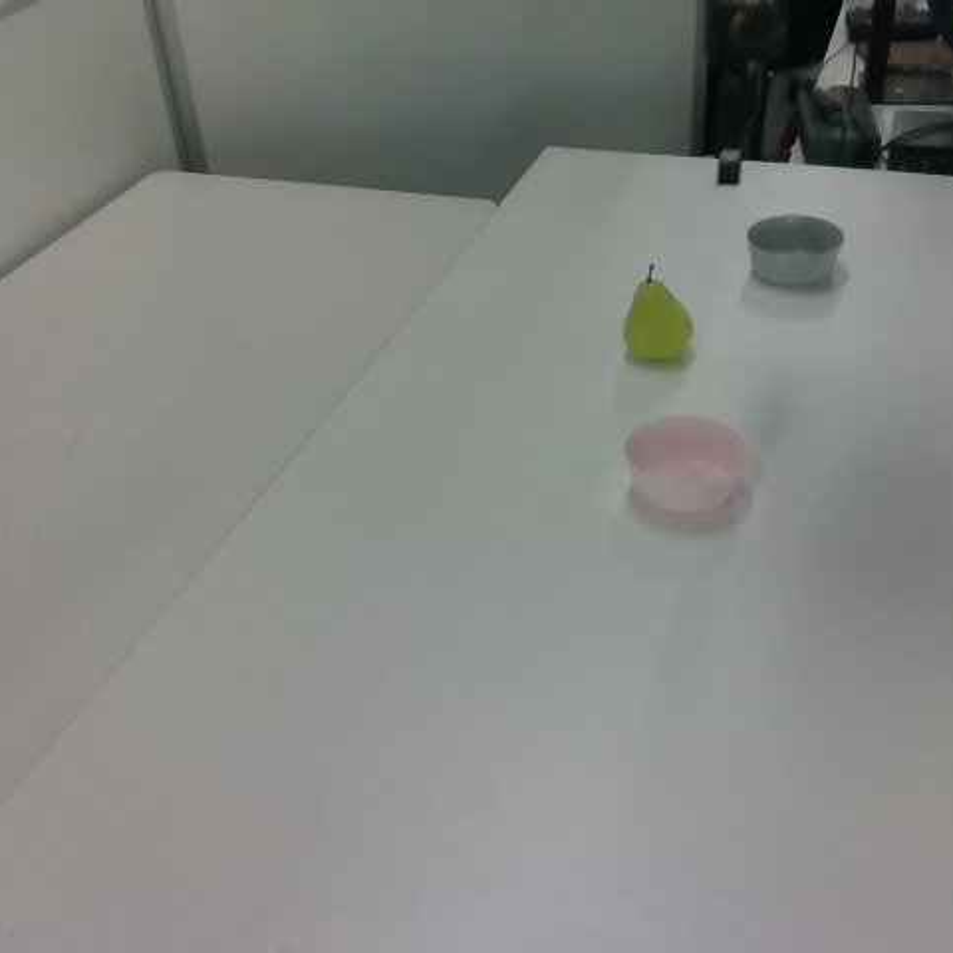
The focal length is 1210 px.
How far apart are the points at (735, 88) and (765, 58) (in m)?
0.05
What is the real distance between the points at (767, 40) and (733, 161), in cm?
11.0
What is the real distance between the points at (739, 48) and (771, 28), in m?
0.03
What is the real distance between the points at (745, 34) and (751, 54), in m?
0.02
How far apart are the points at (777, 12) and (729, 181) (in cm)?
15.4
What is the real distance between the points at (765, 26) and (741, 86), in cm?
5.8
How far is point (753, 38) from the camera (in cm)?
110.3
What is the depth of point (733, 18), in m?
1.10
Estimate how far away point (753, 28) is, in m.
1.10
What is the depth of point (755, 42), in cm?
110.5
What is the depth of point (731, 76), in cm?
112.4
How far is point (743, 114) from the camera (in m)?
1.11
